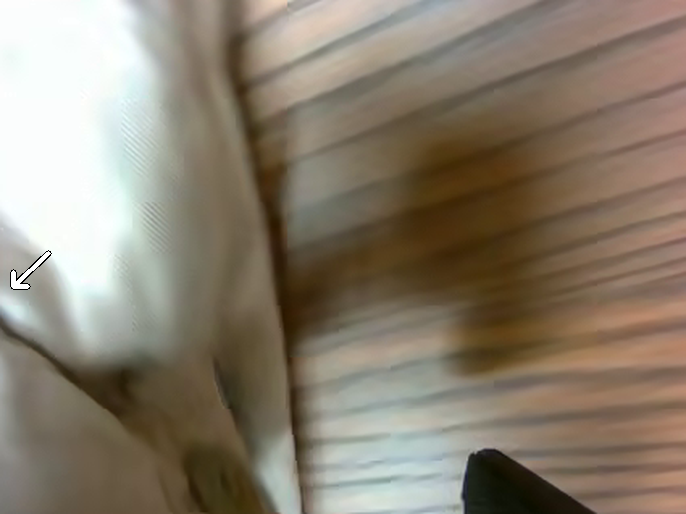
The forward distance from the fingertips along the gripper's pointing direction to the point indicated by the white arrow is 38 millimeters.
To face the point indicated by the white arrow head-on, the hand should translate 63 millimeters to the left and 20 millimeters up.
